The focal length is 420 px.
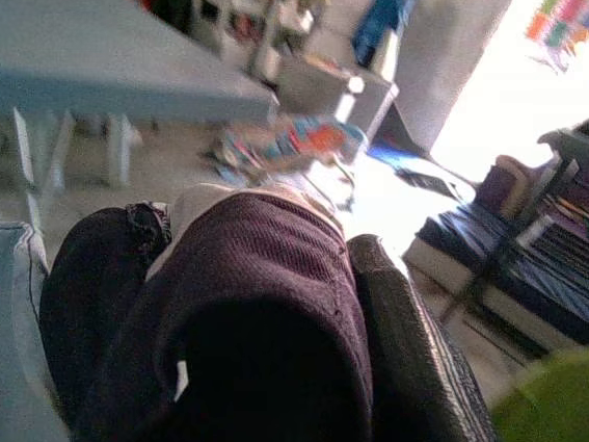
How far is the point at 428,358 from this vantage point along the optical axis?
0.184 feet

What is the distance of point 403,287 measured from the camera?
6.7cm

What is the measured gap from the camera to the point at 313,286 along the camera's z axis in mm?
63

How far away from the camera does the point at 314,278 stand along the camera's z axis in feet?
0.212

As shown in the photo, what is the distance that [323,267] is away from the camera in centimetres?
6.6

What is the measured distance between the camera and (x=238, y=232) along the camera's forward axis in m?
0.066

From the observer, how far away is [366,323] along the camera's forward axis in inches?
2.56

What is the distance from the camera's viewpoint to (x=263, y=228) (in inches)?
2.60
